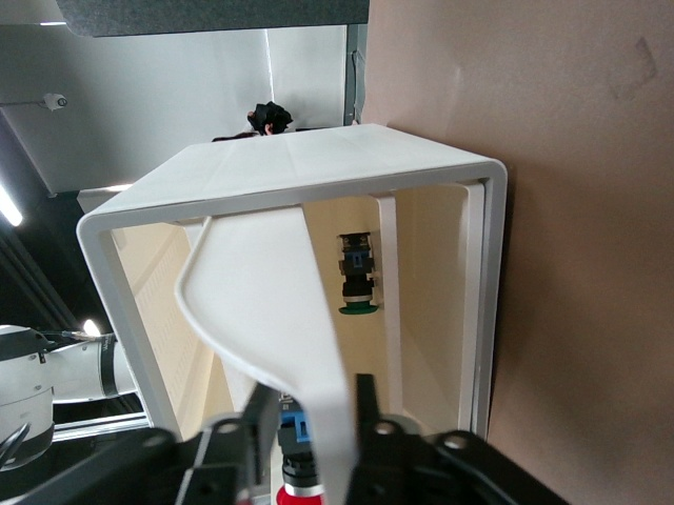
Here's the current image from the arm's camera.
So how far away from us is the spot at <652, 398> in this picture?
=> 19.9 cm
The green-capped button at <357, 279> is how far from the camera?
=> 39.6 cm
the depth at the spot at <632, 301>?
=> 20.5 cm
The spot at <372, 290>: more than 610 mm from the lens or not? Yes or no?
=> no
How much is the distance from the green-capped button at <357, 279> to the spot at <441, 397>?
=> 15.9 cm
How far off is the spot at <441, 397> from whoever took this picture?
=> 43.0 cm
